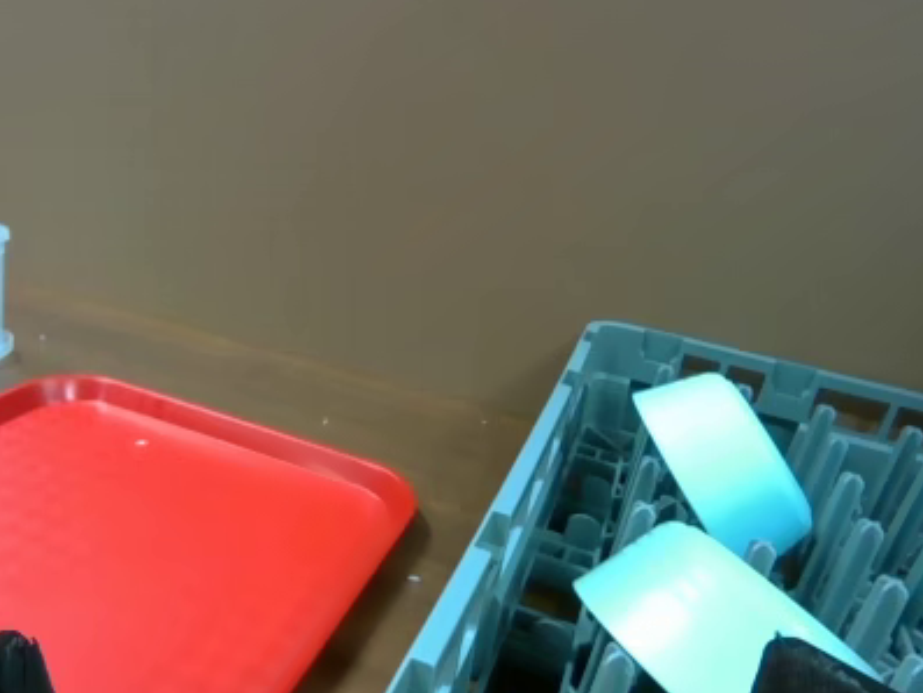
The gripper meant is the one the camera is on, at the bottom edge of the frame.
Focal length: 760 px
how far sideways is the red tray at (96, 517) from the tool tip
Measure in millimeters. Answer: 173 mm left, more or less.
Ignoring left-right and up-down, how far ahead of the fingers along the approach axis is the red tray, in millimeters? Answer: Around 288 mm forward.
